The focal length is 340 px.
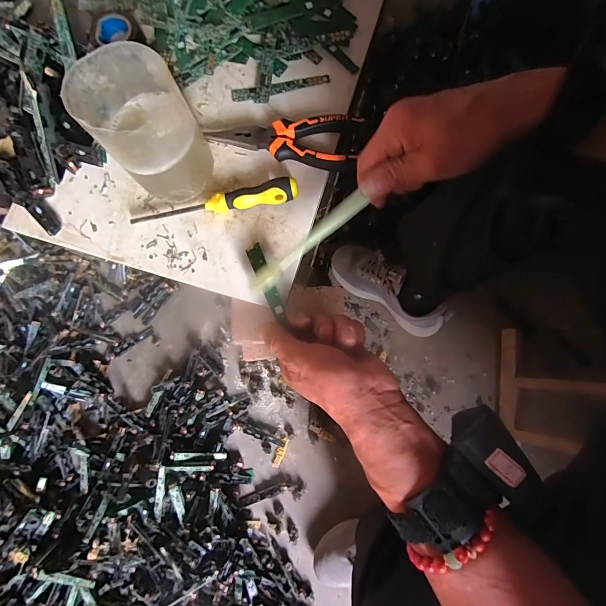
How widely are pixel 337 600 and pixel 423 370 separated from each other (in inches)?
17.88

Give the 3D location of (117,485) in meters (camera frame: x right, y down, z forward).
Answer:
(-0.356, 0.348, 0.657)

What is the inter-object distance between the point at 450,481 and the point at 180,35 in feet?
1.558

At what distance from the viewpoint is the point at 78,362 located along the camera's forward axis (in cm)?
70.1

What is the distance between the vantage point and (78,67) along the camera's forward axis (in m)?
0.244

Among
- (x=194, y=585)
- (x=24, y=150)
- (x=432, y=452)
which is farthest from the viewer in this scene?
(x=194, y=585)

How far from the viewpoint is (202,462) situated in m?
0.647

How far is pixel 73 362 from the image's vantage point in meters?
0.697

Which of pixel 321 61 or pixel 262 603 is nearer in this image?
pixel 321 61

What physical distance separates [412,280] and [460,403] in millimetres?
280

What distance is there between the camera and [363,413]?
235 millimetres

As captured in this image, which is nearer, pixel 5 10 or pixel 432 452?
pixel 432 452

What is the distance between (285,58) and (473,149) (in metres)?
0.227

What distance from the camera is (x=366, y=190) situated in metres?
0.278

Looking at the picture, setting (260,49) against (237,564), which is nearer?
(260,49)

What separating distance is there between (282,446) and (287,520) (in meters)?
0.138

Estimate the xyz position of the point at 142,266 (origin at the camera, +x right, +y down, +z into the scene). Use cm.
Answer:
(-15.0, -3.5, 32.2)

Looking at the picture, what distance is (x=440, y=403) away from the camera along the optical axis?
0.689 meters

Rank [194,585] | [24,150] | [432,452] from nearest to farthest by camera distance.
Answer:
[432,452], [24,150], [194,585]

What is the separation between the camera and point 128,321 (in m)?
0.760

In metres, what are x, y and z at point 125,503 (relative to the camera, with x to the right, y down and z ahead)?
(-0.327, 0.369, 0.631)

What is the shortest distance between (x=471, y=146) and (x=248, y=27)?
264 millimetres

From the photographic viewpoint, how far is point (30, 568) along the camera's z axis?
589 mm
